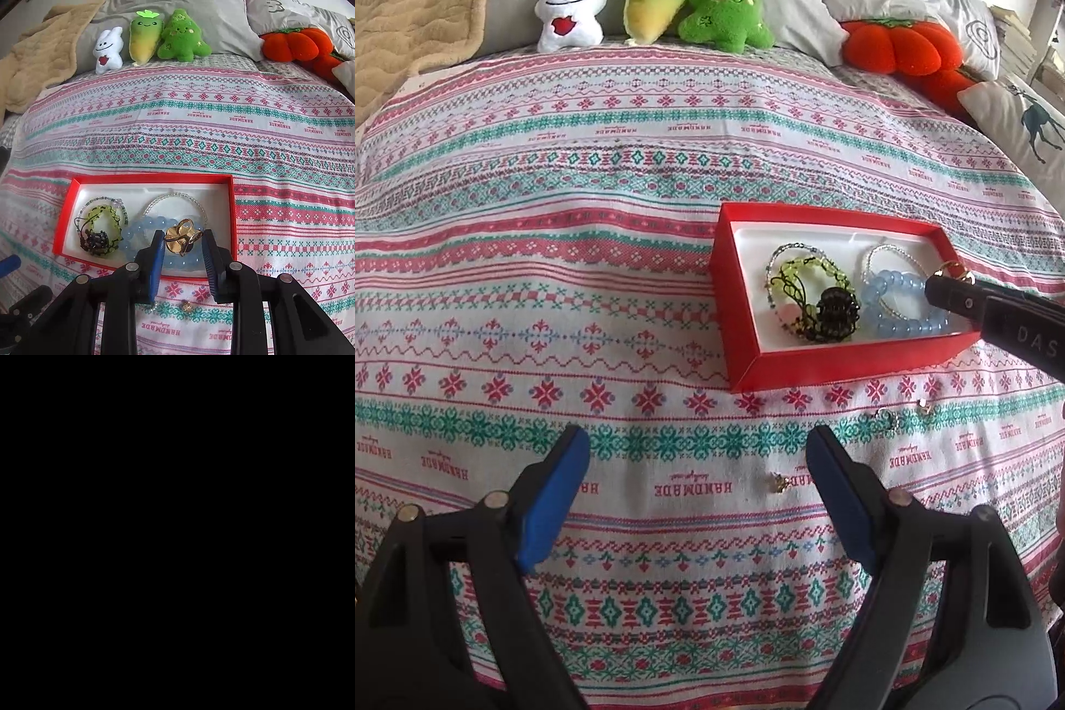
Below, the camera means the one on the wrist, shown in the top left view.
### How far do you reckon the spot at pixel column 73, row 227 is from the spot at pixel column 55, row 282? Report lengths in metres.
I'd say 0.101 m.

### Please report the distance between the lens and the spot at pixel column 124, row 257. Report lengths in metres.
The camera is 0.138 m from the spot at pixel column 124, row 257.

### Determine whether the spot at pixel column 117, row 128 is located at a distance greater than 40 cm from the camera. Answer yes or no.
no

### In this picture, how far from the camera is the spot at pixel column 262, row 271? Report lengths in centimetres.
Its depth is about 13.8 cm.

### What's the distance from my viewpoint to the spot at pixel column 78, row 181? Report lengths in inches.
7.1 in from the camera.

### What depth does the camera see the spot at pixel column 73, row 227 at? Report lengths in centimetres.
It's 15.6 cm away.

